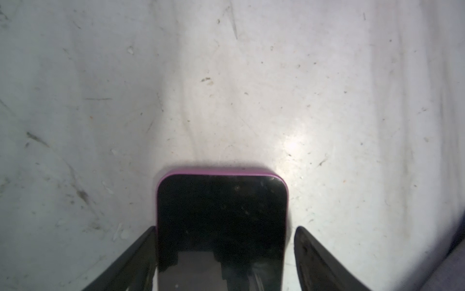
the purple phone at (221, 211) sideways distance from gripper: left: 4 mm
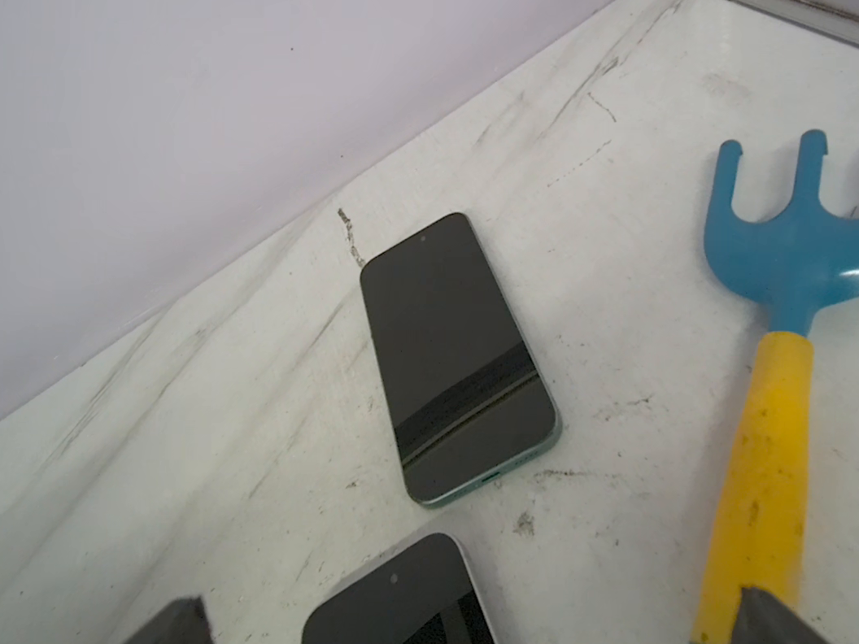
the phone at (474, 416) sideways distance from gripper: right: 4 mm
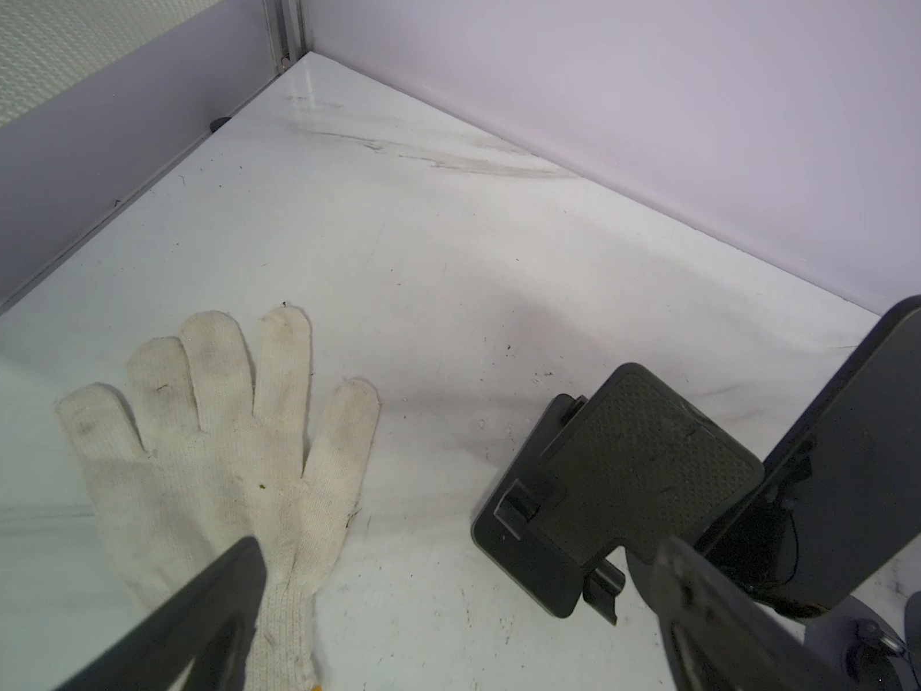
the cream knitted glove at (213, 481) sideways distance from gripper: left: 137 mm
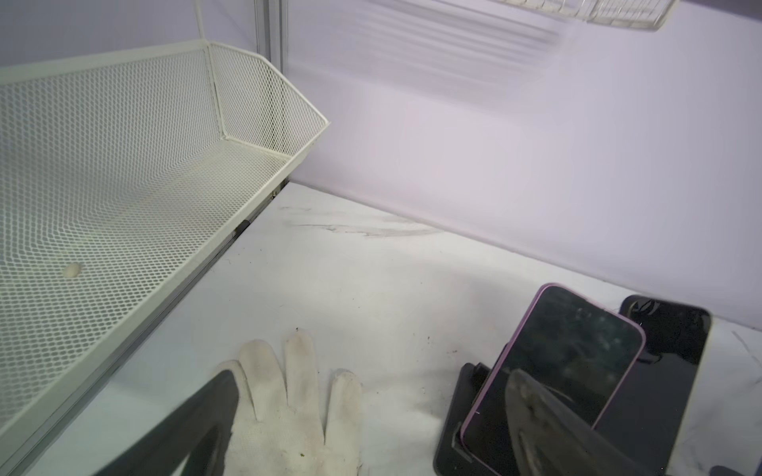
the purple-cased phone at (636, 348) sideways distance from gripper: right: 187 mm
